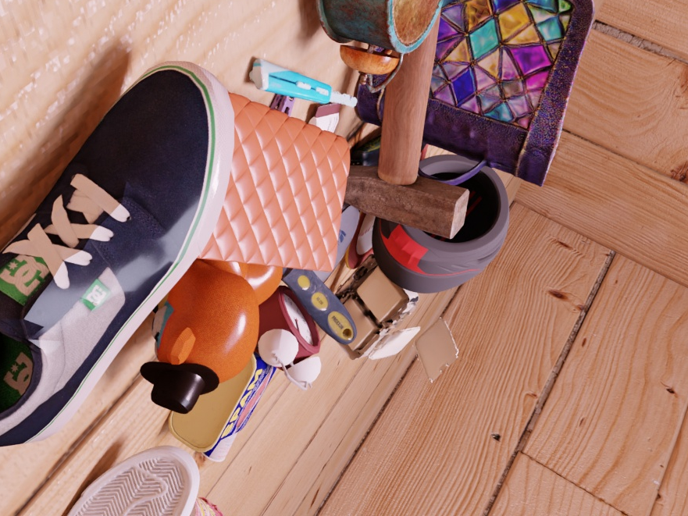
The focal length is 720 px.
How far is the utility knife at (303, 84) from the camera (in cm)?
57.7
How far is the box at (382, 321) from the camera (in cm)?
105.0
